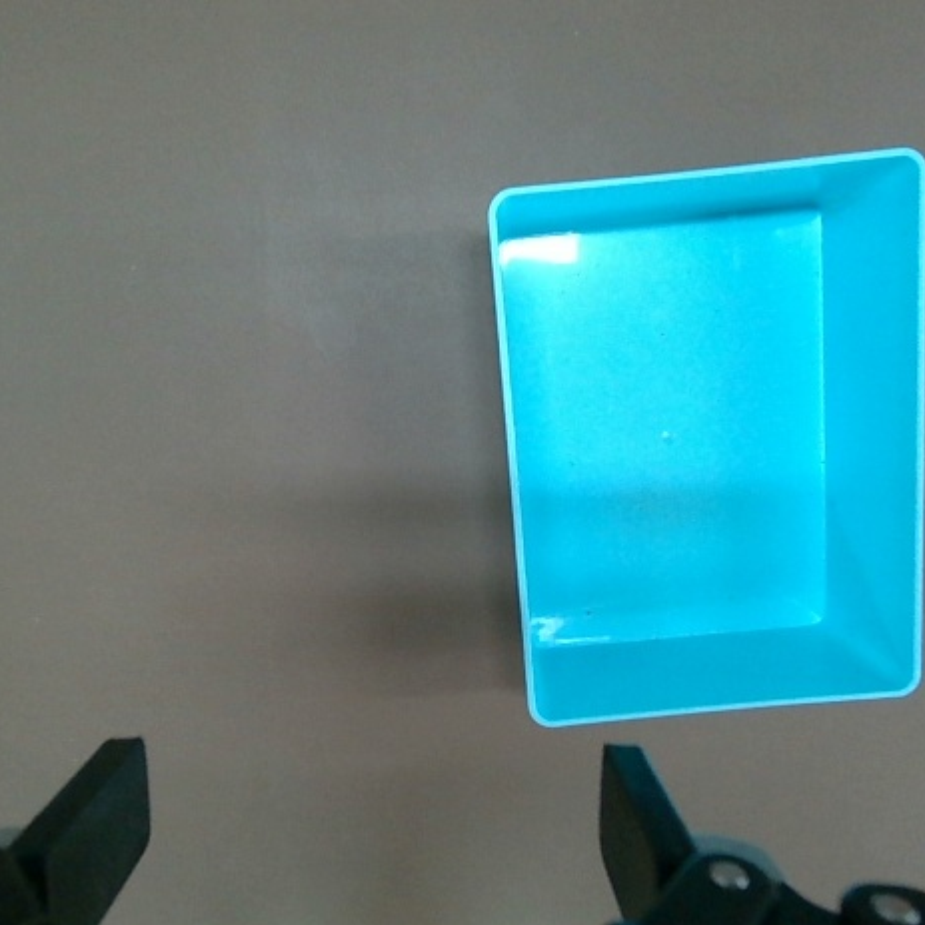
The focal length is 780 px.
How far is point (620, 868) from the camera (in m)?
0.132
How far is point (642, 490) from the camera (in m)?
0.555
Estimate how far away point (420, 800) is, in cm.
59.6
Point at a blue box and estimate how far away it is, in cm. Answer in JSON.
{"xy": [714, 328], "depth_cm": 53.6}
